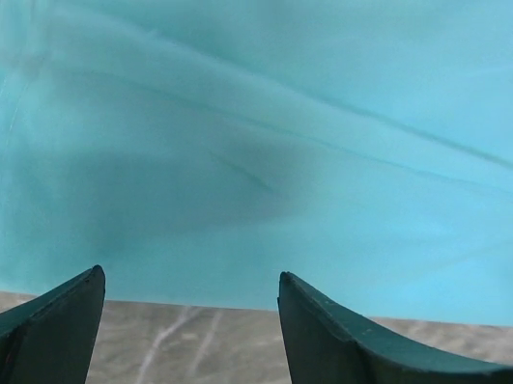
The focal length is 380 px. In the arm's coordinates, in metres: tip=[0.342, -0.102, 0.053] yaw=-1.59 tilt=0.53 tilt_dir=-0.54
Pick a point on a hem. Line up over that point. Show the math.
Hem: pixel (216, 300)
Where the gripper would land: (170, 235)
Error right in the image: about 0.026 m
Error up in the image: about -0.044 m
Image right, in the arm's axes = (cos(yaw), sin(yaw)) = (cos(-1.59), sin(-1.59)) = (-0.019, -1.000)
Image up, in the arm's axes = (-sin(yaw), cos(yaw)) = (1.000, -0.019)
Move = error right * image right + error up * image up = 0.026 * (-0.019, -1.000) + (-0.044) * (1.000, -0.019) = (-0.044, -0.025) m
Goal = tip + move = (0.342, -0.102) + (-0.044, -0.025) = (0.298, -0.127) m
Length of the move = sqrt((-0.044)^2 + (-0.025)^2) = 0.051 m
Already lined up (within 0.02 m)? 0.051 >= 0.02, so no
